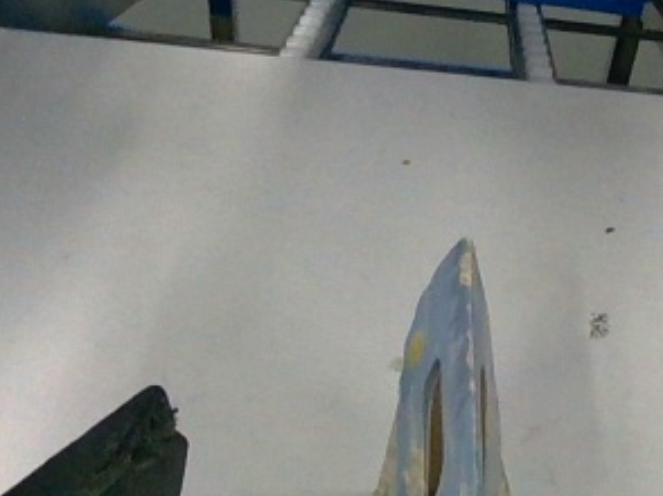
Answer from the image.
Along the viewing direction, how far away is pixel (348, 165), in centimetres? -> 54.9 cm.
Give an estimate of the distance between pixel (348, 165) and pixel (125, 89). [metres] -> 0.163 m.
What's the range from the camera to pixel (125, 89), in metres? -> 0.609 m.
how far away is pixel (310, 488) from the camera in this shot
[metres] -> 0.382 m.
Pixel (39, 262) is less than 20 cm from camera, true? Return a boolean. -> False
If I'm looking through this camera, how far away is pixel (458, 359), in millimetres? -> 244 mm.
